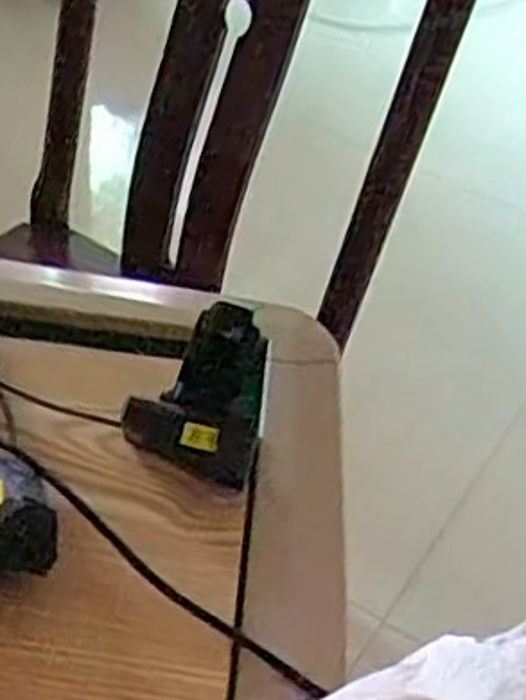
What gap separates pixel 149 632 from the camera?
48.9cm

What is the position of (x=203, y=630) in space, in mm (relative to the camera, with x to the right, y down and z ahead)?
(-28, 138, 491)

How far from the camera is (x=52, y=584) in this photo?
19.42 inches

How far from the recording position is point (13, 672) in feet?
1.531

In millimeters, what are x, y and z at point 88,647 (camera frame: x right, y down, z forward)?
(-84, 144, 481)

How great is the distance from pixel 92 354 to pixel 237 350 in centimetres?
11.2

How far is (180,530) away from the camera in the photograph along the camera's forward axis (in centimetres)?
54.2

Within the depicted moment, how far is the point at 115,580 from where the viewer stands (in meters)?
0.501

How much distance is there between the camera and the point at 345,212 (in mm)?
2183

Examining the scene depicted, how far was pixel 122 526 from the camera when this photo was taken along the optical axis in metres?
0.539

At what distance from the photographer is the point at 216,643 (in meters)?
0.489

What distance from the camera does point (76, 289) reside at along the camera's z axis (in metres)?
0.677

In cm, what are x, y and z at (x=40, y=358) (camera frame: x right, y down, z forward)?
(-13.5, 0.5, 62.1)
